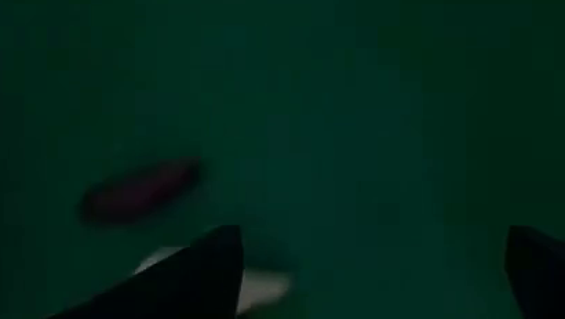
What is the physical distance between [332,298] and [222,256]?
0.12 meters

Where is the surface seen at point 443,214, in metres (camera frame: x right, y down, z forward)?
(0.064, 0.022, 0.173)

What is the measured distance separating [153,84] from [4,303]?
0.17 m

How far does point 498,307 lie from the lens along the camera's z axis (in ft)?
0.55

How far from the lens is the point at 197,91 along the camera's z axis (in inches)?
8.53

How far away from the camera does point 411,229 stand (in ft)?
0.59

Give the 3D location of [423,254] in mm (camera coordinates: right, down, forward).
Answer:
(58, 39, 178)

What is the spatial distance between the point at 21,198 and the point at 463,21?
0.821 feet

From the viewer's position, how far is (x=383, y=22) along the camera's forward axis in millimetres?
178

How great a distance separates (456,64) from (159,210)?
0.509 feet

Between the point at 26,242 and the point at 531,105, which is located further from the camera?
the point at 26,242

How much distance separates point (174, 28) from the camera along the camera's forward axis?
21.9cm

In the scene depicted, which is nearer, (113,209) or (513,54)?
(513,54)

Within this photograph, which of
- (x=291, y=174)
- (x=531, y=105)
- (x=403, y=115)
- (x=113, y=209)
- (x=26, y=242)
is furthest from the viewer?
(x=26, y=242)

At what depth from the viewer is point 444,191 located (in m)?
0.17

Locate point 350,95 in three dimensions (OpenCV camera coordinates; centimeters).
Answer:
(2.9, -2.6, 18.6)

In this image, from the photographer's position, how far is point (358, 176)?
0.19 meters

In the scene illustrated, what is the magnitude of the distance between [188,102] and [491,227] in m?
0.15

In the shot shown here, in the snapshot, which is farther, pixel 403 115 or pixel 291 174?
pixel 291 174

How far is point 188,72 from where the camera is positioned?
0.715 feet

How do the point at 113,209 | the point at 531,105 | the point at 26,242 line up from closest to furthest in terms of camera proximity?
the point at 531,105, the point at 113,209, the point at 26,242

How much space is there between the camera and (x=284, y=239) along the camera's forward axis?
8.03 inches

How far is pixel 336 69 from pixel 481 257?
0.10 meters
